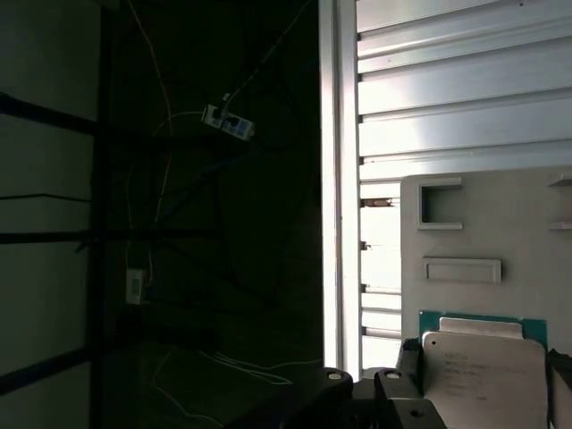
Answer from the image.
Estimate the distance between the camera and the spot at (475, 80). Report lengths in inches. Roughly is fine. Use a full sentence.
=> The camera depth at the spot at (475, 80) is 11 inches.
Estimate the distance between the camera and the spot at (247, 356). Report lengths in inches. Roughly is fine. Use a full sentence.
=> The camera depth at the spot at (247, 356) is 48 inches.
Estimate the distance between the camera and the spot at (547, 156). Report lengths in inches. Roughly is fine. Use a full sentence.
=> The camera depth at the spot at (547, 156) is 10 inches.
